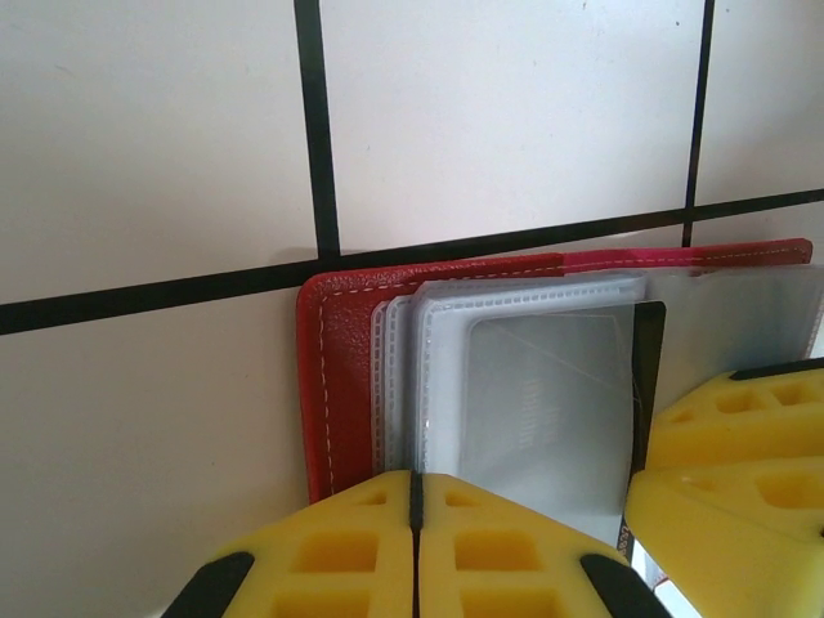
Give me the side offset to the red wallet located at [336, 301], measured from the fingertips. left: 1.3 centimeters
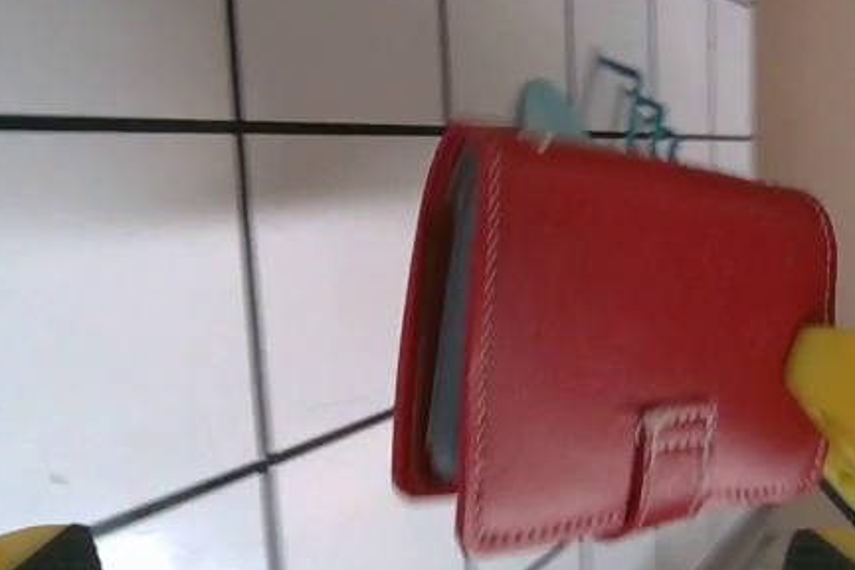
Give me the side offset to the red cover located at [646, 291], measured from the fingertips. right: 4.2 centimeters
